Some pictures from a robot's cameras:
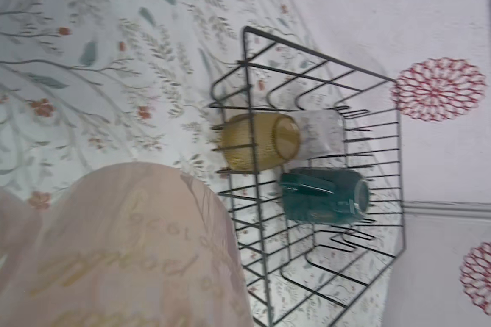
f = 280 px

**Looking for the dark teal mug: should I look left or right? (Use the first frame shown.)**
right

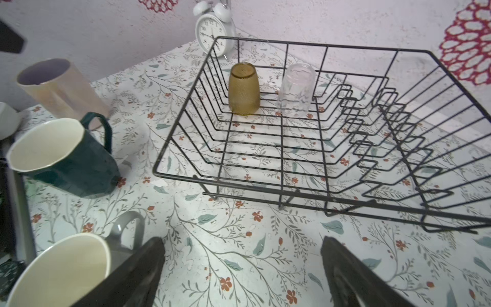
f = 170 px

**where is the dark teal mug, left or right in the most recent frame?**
left

